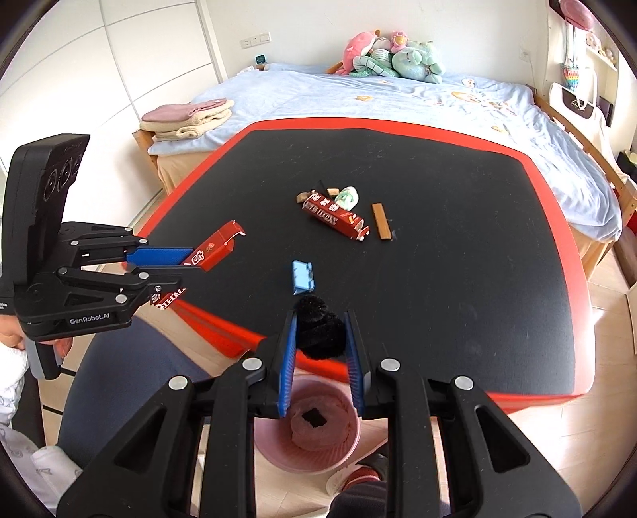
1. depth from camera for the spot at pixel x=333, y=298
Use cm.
24.1 cm
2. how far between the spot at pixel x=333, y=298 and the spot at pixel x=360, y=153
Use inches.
11.2 in
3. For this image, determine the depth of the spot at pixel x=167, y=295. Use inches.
6.1 in
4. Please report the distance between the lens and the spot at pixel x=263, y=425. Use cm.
42.1 cm
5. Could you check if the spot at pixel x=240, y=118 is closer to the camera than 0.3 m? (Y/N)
N
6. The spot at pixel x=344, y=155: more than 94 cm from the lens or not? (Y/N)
N
